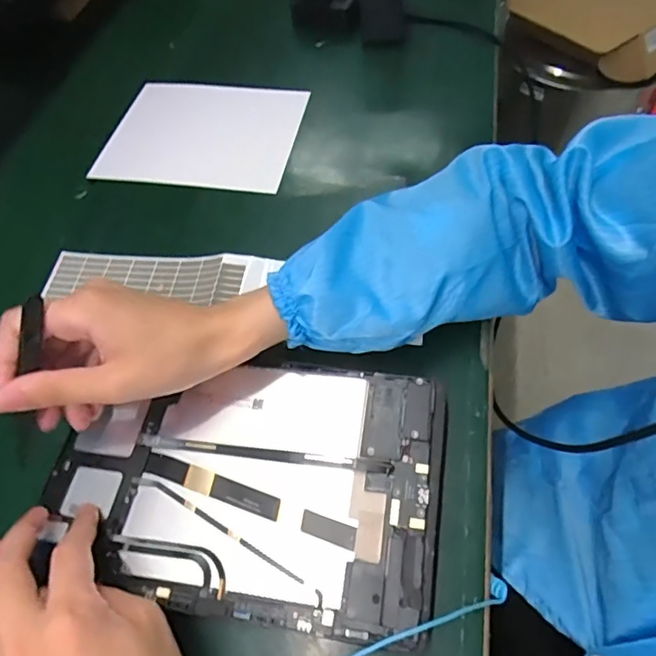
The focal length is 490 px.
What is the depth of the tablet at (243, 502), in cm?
31.1
